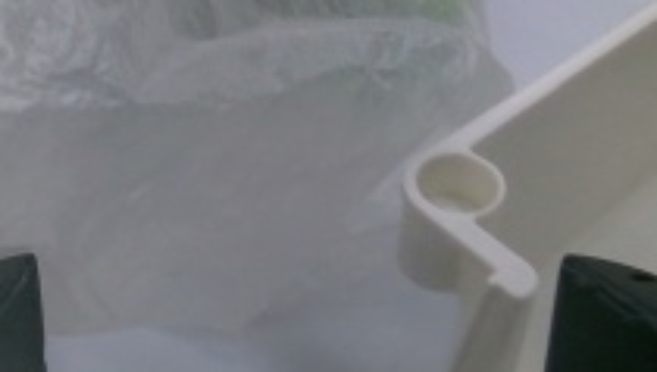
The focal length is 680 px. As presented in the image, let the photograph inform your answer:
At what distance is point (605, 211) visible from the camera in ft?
0.749

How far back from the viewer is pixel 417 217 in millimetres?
132

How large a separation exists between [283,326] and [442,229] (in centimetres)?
9.0

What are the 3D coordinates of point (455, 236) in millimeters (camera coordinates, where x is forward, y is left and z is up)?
(127, -22, -9)

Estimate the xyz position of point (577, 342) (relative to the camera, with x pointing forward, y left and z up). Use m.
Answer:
(0.094, -0.033, -0.021)

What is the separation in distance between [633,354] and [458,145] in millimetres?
65

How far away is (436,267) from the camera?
0.134 metres

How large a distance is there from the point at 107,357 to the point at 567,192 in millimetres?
140

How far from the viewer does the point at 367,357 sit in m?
0.198

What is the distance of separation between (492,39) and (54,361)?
0.713ft

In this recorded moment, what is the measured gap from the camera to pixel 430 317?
207mm

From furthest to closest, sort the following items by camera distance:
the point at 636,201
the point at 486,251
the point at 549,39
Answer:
the point at 549,39, the point at 636,201, the point at 486,251

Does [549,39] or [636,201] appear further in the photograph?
[549,39]

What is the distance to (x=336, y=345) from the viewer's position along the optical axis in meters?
0.200

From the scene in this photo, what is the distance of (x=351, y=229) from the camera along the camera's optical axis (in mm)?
218

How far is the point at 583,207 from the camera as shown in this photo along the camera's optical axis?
213mm

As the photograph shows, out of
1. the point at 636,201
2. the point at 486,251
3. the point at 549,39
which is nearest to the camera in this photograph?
the point at 486,251

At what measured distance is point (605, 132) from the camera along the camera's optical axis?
0.189 m

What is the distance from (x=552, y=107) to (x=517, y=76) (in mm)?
133

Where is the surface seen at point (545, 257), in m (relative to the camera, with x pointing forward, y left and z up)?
(0.215, -0.065, -0.022)
